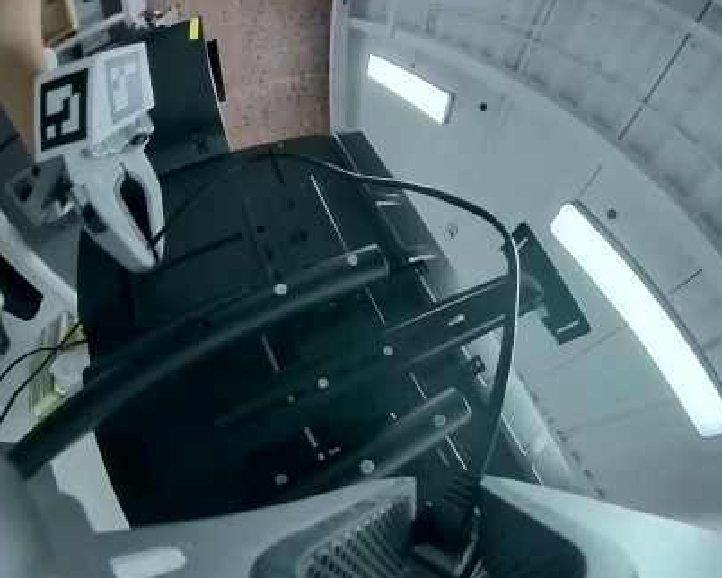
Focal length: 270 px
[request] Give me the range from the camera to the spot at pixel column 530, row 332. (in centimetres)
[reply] 183.1
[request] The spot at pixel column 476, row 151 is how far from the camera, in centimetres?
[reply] 183.2
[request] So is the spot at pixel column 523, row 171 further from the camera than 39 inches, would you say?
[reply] yes
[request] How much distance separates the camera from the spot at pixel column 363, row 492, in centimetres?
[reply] 7.9
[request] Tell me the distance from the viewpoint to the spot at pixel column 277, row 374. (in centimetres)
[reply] 32.7
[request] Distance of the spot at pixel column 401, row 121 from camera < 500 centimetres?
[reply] yes
